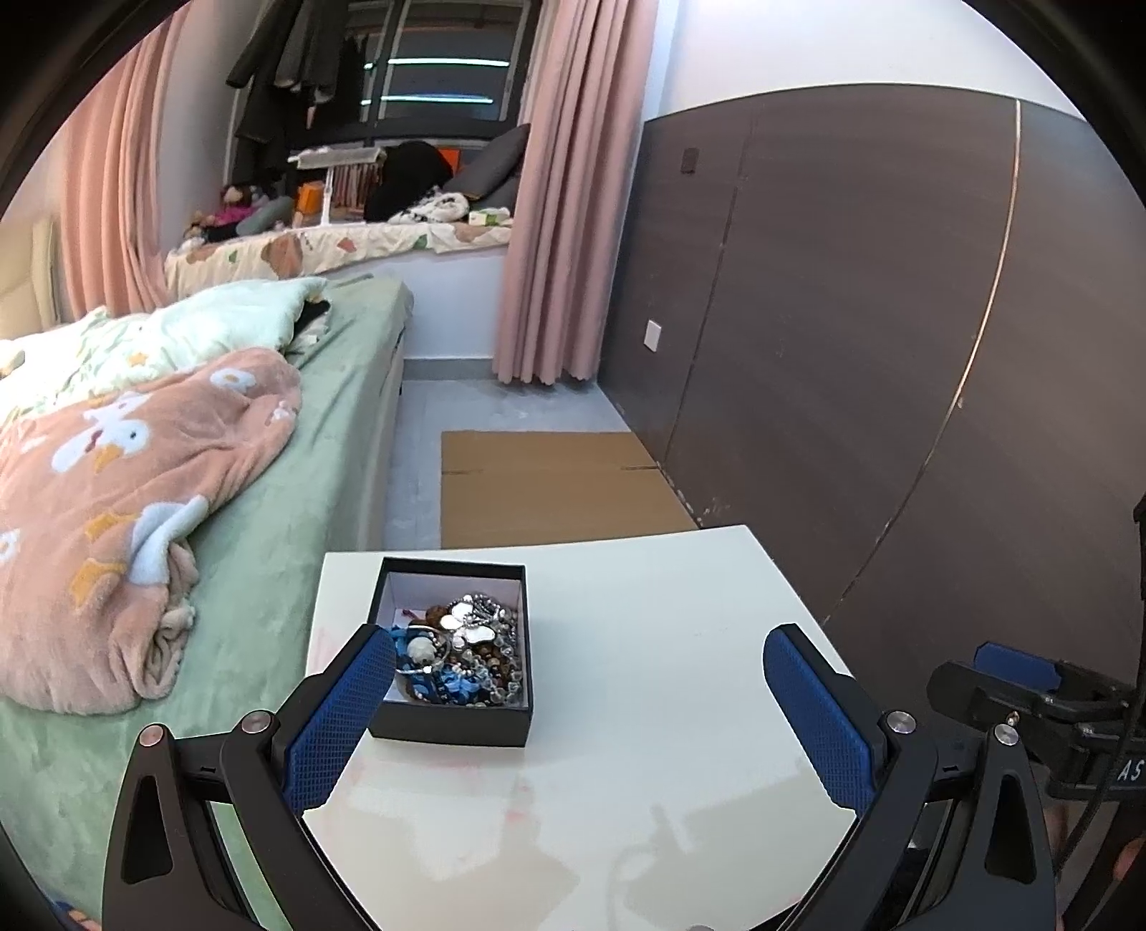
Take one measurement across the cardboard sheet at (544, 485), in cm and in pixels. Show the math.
Actual span ≈ 67.1 cm
Edges: (441, 490), (666, 480)
Span in the image = √((666 − 441)² + (490 − 480)²) = 225 px
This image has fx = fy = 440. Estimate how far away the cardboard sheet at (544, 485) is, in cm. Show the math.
Depth = focal length × actual span ÷ span in the image = 440 × 67.1 ÷ 225 = 131.2 cm
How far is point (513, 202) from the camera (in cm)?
142.9
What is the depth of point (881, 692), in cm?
58.9
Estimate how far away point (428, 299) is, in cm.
151.3
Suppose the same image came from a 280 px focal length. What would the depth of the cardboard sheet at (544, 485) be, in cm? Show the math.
Depth = focal length × actual span ÷ span in the image = 280 × 67.1 ÷ 225 = 83.5 cm
